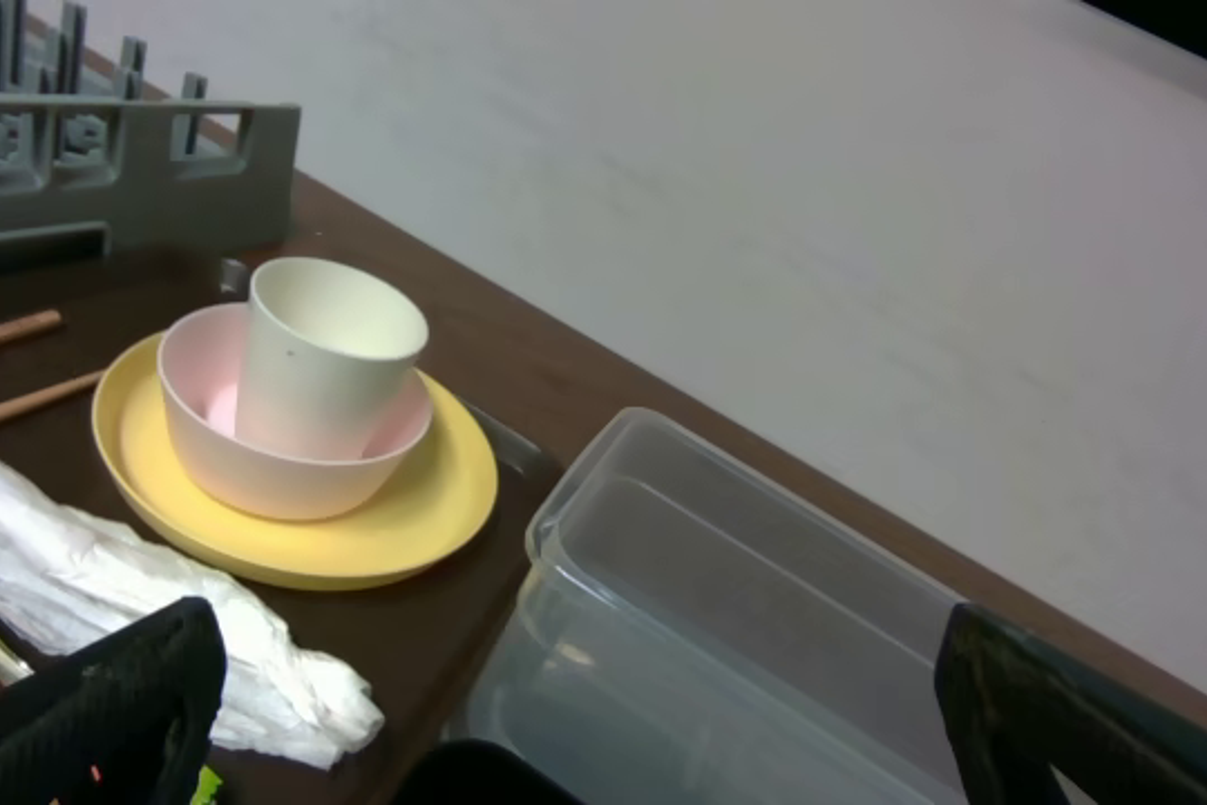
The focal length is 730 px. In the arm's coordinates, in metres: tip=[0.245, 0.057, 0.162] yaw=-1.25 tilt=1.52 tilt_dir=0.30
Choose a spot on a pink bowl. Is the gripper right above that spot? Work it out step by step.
Pink bowl: at (282, 484)
Spot straight below the gripper: below the image
Gap right in the image ≈ -0.074 m
Gap up in the image ≈ 0.173 m
Image right, in the arm's axes = (cos(yaw), sin(yaw)) = (cos(-1.25), sin(-1.25)) = (0.315, -0.949)
Image up, in the arm's axes = (-sin(yaw), cos(yaw)) = (0.949, 0.315)
Move = gap right × image right + gap up × image up = -0.074 × (0.315, -0.949) + 0.173 × (0.949, 0.315) = (0.141, 0.125) m
Goal = tip + move = (0.245, 0.057) + (0.141, 0.125) = (0.386, 0.182) m
Length of the move = √(0.141² + 0.125²) = 0.188 m
Lined up (within 0.02 m)? 0.188 ≥ 0.02, so no
